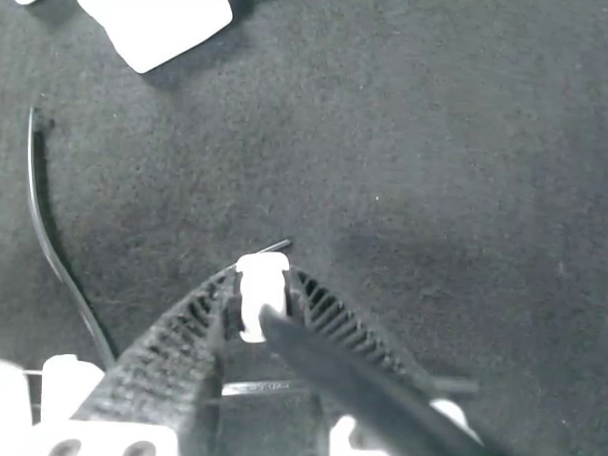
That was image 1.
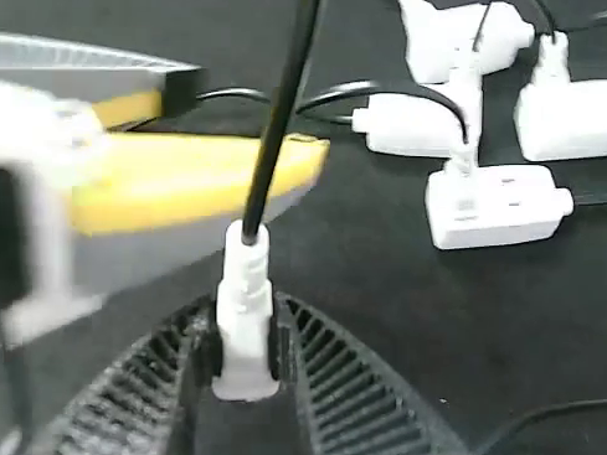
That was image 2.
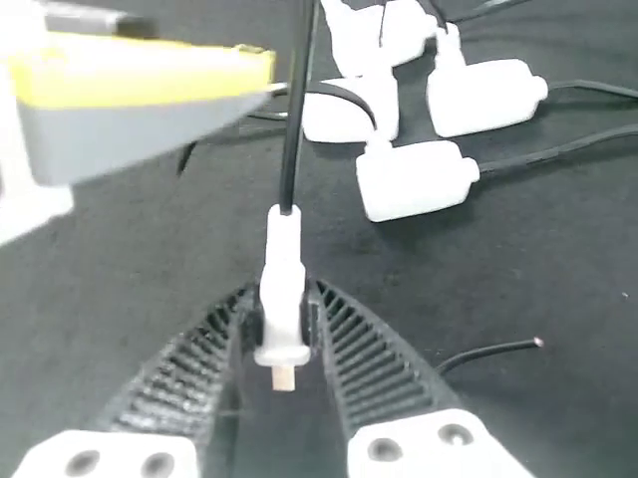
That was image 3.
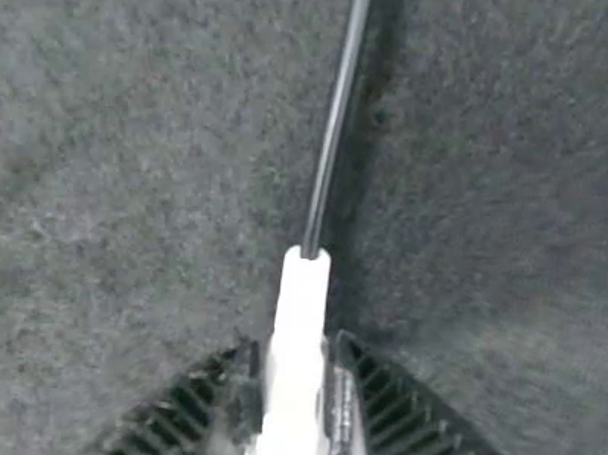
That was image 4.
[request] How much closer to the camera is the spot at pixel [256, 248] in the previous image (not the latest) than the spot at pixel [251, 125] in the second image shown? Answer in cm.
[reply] 6.0
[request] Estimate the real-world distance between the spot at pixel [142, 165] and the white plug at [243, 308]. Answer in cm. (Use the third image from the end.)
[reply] 3.7
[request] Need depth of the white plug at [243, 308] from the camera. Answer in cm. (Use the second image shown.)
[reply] 12.0
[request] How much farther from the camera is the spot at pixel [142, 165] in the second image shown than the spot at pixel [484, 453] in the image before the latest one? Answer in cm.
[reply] 3.3
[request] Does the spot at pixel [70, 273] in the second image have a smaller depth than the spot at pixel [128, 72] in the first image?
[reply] yes
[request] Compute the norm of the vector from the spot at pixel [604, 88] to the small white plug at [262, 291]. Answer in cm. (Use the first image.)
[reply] 16.5
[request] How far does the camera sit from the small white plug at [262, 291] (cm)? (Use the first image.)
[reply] 12.2
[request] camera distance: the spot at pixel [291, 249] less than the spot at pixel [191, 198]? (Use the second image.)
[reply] no
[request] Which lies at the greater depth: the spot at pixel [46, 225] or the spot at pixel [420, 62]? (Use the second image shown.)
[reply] spot at pixel [420, 62]
